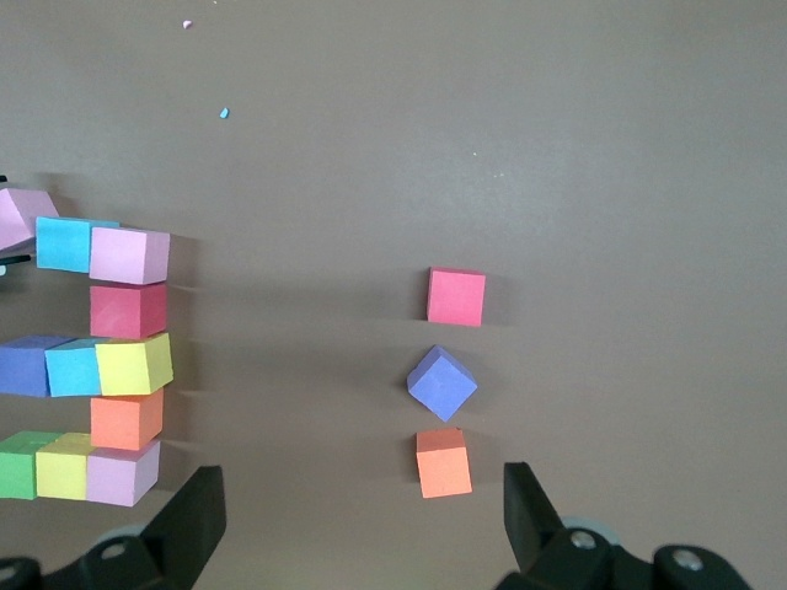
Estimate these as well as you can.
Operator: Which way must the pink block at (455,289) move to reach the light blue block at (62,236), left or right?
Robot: left
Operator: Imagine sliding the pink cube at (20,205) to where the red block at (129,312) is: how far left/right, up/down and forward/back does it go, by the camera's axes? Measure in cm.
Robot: 12.6 right; 12.3 down; 0.1 forward
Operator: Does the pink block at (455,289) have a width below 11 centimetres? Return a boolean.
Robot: True
